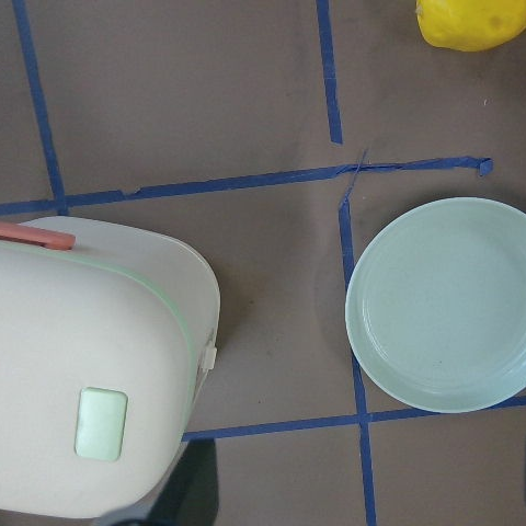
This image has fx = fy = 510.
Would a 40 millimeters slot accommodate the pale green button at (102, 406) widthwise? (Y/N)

Y

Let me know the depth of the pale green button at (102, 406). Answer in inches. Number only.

11

